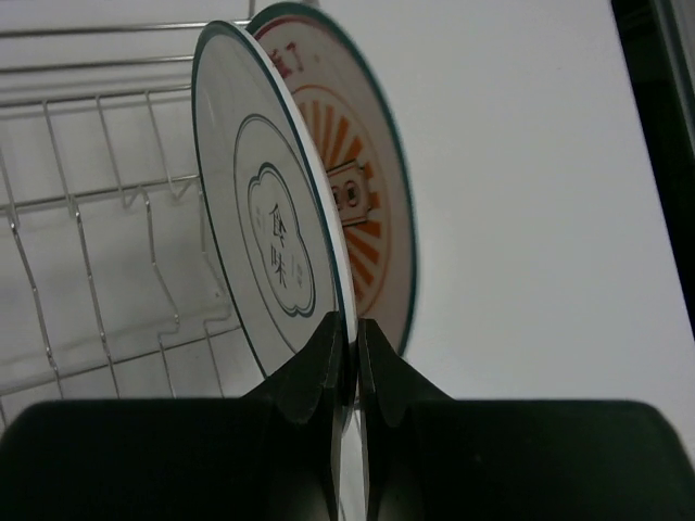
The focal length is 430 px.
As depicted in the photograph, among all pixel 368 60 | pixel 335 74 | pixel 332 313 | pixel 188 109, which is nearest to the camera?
pixel 332 313

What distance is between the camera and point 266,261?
21.8 centimetres

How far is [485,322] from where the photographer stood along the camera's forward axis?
1.270ft

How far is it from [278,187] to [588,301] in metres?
0.371

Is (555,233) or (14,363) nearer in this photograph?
(14,363)

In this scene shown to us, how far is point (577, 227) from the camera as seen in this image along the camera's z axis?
430 mm

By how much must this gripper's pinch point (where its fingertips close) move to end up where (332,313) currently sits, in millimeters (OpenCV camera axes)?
(-5, -6, -7)

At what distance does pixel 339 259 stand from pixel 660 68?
0.699 metres

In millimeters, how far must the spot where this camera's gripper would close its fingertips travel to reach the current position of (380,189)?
72

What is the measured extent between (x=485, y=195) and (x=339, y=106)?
24.1 cm

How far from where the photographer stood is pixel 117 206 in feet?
0.978

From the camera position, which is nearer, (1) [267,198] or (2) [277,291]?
(1) [267,198]

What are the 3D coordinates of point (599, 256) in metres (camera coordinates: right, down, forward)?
(0.252, -0.009, 0.437)

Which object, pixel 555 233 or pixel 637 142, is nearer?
pixel 555 233

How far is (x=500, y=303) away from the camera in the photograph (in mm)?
393

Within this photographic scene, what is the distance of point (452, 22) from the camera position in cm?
39.9

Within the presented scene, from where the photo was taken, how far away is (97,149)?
0.297m

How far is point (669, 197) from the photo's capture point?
480 mm

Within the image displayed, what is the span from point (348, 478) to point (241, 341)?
136 millimetres

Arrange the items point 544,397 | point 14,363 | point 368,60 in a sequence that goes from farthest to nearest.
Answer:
point 544,397 > point 368,60 > point 14,363

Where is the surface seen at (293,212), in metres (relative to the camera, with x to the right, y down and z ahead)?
(-0.025, -0.022, 0.176)

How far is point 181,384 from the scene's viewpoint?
0.303m

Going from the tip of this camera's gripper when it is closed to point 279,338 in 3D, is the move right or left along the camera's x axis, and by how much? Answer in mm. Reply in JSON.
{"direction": "left", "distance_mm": 38}

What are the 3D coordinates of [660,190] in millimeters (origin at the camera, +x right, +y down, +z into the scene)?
(344, -85, 476)

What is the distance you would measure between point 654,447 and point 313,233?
0.467 ft

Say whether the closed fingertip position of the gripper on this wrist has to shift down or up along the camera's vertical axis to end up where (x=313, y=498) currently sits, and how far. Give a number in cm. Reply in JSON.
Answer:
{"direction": "down", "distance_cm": 1.8}

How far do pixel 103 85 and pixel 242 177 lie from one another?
17.7 centimetres
